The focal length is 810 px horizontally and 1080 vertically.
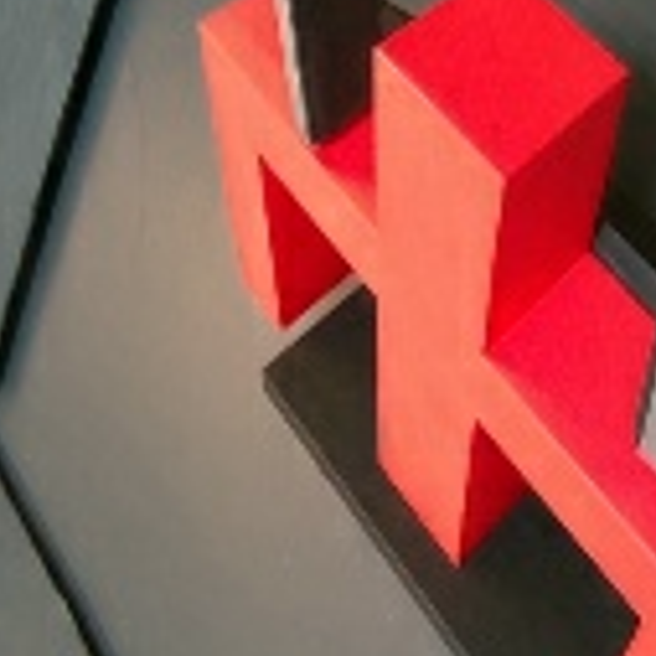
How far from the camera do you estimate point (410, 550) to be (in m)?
0.20

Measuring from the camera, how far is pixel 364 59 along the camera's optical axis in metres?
0.17

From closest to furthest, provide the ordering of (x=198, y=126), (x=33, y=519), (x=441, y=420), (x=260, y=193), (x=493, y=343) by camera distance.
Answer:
(x=493, y=343) < (x=441, y=420) < (x=260, y=193) < (x=198, y=126) < (x=33, y=519)

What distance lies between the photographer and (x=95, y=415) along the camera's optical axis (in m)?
0.34

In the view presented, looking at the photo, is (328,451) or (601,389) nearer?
(601,389)

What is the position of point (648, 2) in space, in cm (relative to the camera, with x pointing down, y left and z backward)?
(-6.2, -8.0, -19.8)

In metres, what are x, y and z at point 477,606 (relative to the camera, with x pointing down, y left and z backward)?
(0.052, -0.037, -0.193)

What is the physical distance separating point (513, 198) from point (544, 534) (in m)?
0.10

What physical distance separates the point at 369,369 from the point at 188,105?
11.9cm

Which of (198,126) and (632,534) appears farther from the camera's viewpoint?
(198,126)

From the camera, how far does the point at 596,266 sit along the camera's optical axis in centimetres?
15.5

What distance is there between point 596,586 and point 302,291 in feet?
0.33

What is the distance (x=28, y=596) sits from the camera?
0.35 m

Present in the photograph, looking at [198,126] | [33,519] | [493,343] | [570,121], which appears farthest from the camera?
[33,519]

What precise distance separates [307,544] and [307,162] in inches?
4.91

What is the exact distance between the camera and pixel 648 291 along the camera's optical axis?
5.92 inches

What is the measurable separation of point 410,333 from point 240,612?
0.502 ft

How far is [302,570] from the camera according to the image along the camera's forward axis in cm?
27.1

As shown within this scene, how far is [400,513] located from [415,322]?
57 millimetres

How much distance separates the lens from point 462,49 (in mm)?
134

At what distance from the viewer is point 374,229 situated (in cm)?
16.2

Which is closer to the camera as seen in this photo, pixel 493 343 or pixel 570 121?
pixel 570 121

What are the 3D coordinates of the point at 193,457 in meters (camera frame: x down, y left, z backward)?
(0.036, 0.048, -0.305)
